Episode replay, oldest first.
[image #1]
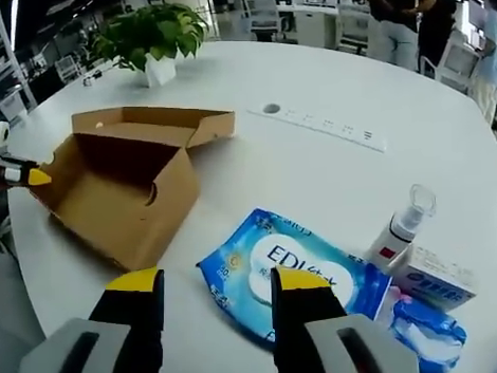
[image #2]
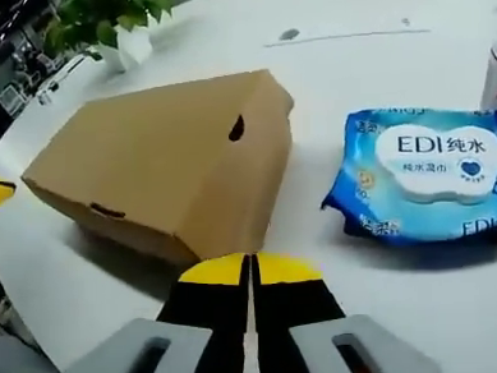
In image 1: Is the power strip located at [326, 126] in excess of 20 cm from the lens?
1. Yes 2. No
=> 1
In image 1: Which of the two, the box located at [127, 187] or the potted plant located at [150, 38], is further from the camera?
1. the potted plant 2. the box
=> 1
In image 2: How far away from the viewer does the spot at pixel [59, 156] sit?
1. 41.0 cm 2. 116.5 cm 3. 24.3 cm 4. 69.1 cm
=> 3
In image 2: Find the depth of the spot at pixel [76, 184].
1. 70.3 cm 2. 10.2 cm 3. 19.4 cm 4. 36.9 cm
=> 3
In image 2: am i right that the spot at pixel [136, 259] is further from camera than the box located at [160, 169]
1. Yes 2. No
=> 1
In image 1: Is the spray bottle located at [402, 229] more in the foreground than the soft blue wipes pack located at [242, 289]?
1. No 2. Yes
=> 2
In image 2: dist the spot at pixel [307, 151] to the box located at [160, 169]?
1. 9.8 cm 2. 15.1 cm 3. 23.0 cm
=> 2
